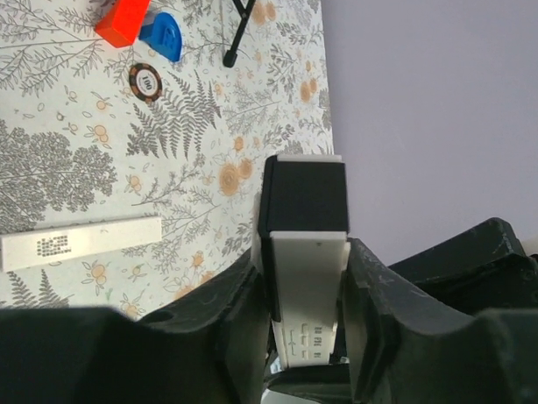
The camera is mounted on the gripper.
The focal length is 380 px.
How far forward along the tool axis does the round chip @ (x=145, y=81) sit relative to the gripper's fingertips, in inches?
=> Estimated 10.3 inches.
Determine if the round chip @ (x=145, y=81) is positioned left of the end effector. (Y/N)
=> Y
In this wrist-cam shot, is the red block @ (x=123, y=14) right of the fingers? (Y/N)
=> N
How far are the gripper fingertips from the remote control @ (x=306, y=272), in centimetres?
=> Approximately 4.4 centimetres.
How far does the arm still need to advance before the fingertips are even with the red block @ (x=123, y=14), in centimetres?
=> Around 26.8 centimetres to go.
